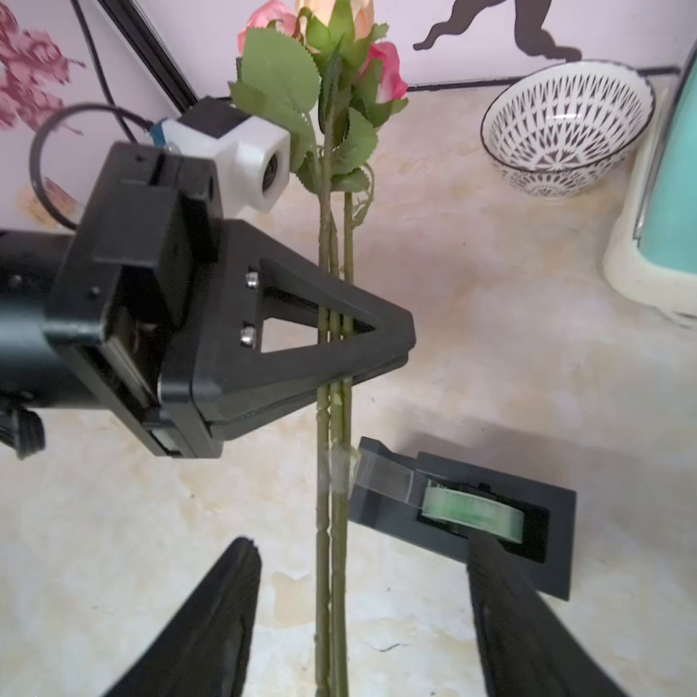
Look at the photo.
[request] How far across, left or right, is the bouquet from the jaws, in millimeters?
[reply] left: 7 millimeters
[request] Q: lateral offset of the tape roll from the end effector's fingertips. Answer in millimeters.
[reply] right: 51 millimeters
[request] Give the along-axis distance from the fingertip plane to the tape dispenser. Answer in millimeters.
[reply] 62 millimeters
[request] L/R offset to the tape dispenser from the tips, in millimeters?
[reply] right: 85 millimeters
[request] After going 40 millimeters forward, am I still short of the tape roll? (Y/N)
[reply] Y
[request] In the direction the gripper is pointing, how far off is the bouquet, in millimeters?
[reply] 166 millimeters
